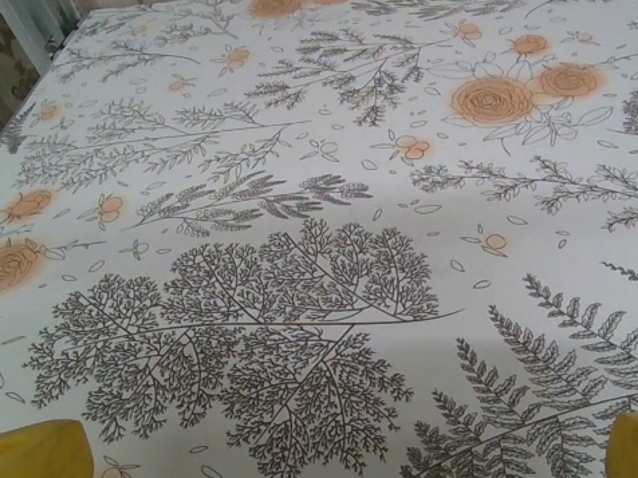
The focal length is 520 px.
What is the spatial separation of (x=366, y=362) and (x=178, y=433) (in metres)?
0.07

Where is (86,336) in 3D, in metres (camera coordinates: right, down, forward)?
(-0.090, 0.038, 0.204)

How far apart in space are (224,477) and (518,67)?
242mm

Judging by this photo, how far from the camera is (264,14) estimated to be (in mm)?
358

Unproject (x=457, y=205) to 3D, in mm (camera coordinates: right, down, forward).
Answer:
(58, -14, 218)

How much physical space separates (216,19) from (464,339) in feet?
0.95

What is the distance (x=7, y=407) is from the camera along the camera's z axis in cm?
18.8

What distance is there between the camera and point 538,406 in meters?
0.16

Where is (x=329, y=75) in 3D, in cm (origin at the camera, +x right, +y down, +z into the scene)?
(0.6, -9.2, 29.7)

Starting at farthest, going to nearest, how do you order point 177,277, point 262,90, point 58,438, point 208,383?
1. point 262,90
2. point 177,277
3. point 208,383
4. point 58,438

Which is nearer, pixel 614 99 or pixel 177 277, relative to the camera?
pixel 177 277

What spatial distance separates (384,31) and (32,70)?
0.30m

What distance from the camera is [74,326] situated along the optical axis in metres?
0.21

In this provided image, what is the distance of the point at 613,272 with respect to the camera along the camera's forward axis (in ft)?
0.61

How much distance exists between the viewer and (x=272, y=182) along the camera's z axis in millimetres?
245

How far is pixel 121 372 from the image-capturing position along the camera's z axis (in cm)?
19.0

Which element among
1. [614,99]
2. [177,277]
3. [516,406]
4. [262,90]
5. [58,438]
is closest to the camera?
[58,438]

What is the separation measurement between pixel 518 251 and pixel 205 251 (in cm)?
12.7

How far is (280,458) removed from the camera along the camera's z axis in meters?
0.16

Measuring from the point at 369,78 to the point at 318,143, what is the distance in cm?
6.0

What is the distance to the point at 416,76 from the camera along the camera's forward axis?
28.3 centimetres

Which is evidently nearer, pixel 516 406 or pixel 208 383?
pixel 516 406

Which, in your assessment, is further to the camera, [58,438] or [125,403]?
[125,403]
